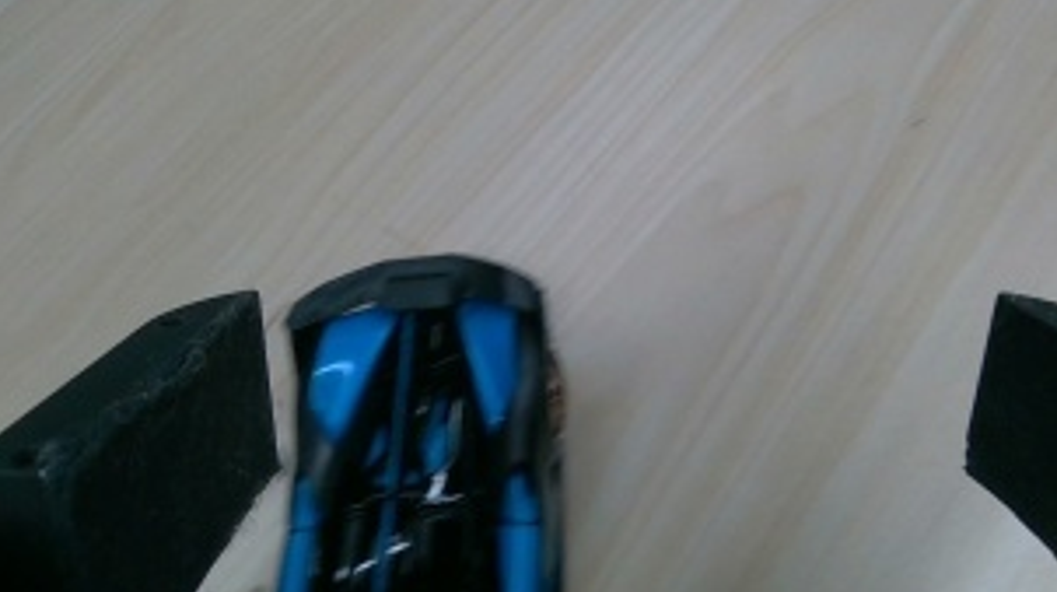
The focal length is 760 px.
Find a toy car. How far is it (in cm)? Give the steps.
Location: (421, 569)
Opposite edges: (295, 472), (558, 472)
Size in the image = 558 - 295 = 263 px
Real size ≈ 5.8 cm
Distance = focal length · real size / size in the image = 760 · 5.8 / 263 = 16.8 cm
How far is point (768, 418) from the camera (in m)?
0.19
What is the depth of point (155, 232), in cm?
26.3
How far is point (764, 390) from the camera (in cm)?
19.6
